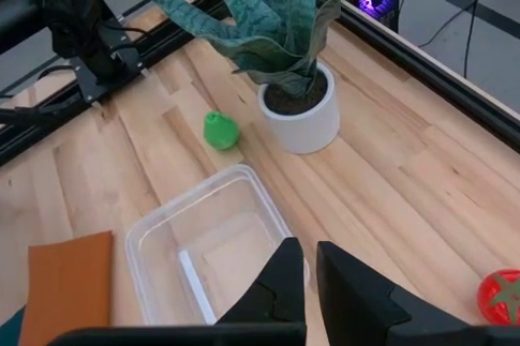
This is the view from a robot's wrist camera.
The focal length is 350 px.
Input: Operator question: is the red tomato at (516, 303) on the right of the gripper? (Y/N)
Output: Y
Input: Can you tell me the distance from the gripper's fingers to the potted plant? Answer in mm.
Output: 248 mm
Input: For the red tomato at (516, 303), give the up-or-down offset from the gripper's boresight in the wrist image. Answer in mm.
Output: Down by 126 mm
